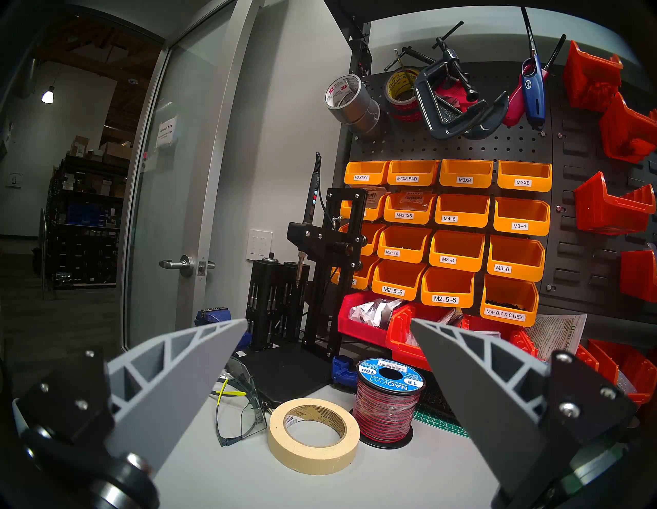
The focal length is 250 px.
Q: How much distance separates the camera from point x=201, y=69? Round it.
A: Approximately 42 inches.
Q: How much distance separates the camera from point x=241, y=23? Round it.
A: Approximately 34 inches.
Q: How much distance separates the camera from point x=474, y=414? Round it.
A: Approximately 3 inches.
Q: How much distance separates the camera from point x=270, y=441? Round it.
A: Approximately 11 inches.
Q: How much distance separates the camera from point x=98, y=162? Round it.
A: Approximately 110 inches.
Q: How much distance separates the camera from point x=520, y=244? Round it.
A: Approximately 16 inches.
